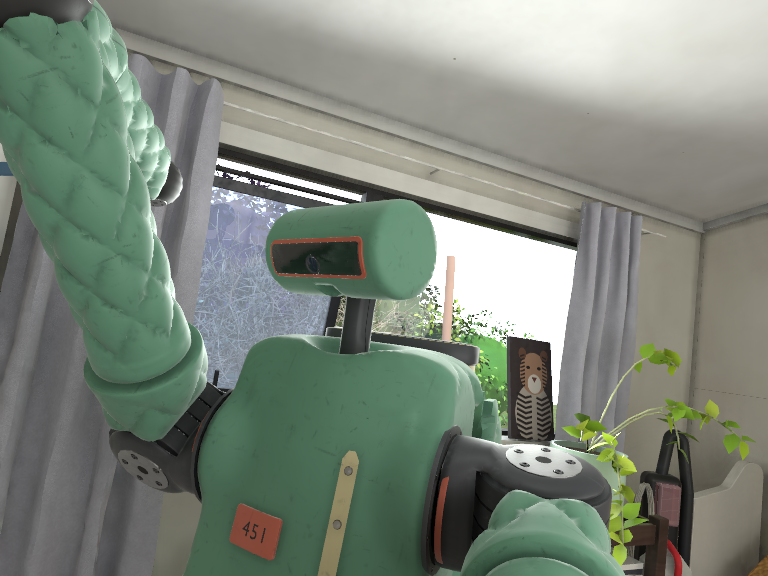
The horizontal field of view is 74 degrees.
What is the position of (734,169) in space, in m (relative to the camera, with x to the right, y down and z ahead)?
(1.263, -0.427, 1.840)

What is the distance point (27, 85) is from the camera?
41.0 centimetres

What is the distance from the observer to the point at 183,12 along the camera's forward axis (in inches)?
50.74

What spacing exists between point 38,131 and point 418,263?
0.38 m

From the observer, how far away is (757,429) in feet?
6.54

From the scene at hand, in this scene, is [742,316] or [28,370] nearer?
[28,370]

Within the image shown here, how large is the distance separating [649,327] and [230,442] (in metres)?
2.05

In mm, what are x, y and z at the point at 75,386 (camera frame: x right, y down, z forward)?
(-712, 227, 1179)

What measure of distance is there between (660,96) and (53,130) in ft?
5.11

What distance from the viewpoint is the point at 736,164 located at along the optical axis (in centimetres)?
180.6

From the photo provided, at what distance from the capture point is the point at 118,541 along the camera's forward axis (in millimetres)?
1249

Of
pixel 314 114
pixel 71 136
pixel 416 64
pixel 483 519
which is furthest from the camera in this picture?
pixel 314 114

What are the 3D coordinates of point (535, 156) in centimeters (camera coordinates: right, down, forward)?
(55.0, -47.7, 185.3)

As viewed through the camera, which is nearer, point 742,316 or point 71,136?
point 71,136

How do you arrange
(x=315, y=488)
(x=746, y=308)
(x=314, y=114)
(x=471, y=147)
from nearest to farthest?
1. (x=315, y=488)
2. (x=314, y=114)
3. (x=471, y=147)
4. (x=746, y=308)

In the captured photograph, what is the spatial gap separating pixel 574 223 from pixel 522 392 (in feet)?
2.28

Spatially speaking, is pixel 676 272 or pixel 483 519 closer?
pixel 483 519

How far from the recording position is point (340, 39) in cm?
134.2

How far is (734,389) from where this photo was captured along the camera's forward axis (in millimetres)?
2096

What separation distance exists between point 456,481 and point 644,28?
1221 mm

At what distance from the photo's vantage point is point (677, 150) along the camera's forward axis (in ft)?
5.72

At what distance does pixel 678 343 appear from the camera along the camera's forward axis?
2251 mm

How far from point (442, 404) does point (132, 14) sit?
4.333 feet
